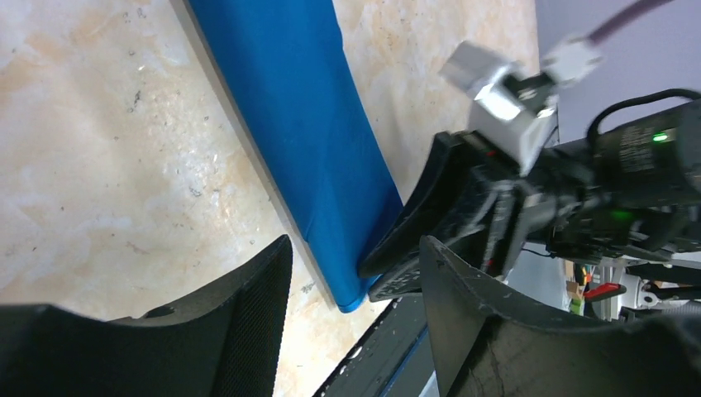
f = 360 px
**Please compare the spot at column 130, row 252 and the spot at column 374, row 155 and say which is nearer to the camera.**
the spot at column 130, row 252

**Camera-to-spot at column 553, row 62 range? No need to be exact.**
18 cm

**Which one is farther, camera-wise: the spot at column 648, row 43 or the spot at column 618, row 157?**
the spot at column 648, row 43

